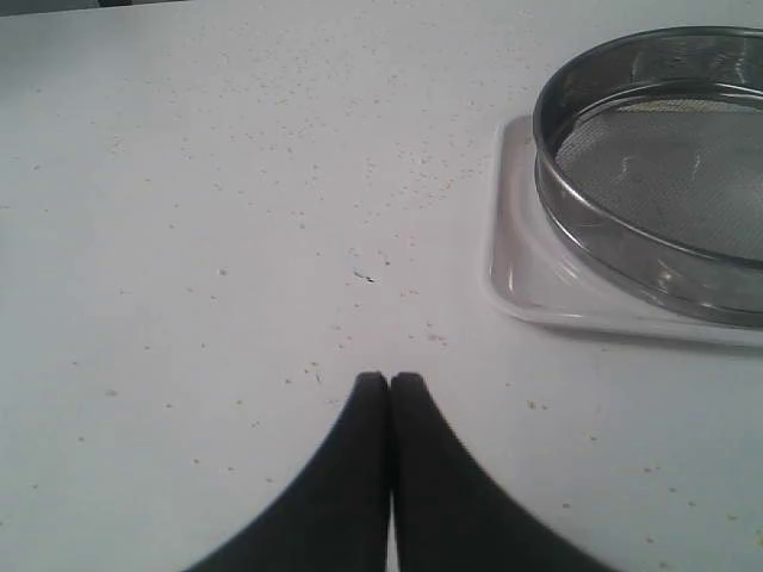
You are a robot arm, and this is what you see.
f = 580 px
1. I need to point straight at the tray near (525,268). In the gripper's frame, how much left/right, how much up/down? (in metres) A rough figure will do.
It's 0.08m to the right and 0.05m down in the gripper's frame.
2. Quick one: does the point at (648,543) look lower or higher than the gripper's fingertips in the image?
The point at (648,543) is lower in the image.
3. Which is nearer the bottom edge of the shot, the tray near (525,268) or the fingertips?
The fingertips are nearer the bottom of the shot than the tray near (525,268).
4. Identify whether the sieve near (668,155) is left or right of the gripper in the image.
The answer is right.
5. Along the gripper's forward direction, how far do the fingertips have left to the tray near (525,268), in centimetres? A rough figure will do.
Roughly 20cm.
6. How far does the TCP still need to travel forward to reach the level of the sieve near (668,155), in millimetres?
272mm forward.
